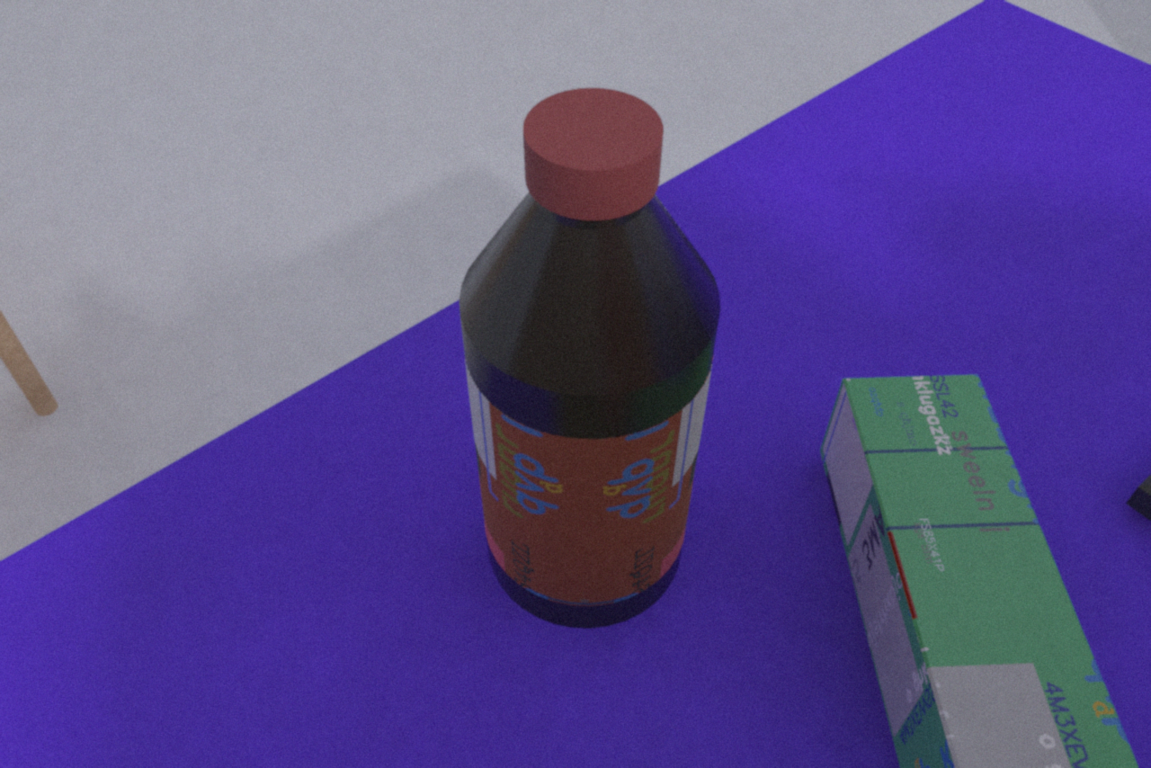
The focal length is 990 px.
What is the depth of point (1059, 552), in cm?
33.3
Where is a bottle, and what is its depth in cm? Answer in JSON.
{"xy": [588, 367], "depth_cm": 22.6}
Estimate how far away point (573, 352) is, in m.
0.225
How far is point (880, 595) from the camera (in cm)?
29.5
